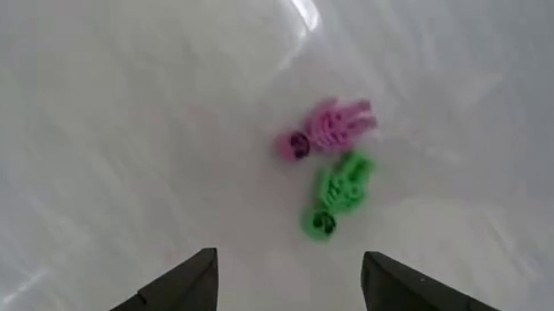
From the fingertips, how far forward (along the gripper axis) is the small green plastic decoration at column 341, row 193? 3.7 cm
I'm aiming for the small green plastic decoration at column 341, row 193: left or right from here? right
